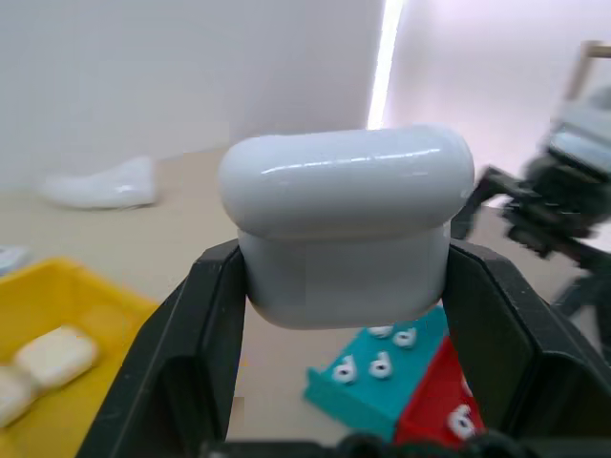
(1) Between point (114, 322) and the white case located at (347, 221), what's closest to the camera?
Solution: The white case located at (347, 221)
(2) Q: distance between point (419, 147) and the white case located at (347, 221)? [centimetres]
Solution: Approximately 2.0 centimetres
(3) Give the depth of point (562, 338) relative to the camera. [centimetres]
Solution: Approximately 6.1 centimetres
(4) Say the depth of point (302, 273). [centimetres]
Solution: Approximately 8.7 centimetres
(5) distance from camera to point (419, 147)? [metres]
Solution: Approximately 0.073 metres
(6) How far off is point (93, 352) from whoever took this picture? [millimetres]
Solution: Approximately 276 millimetres
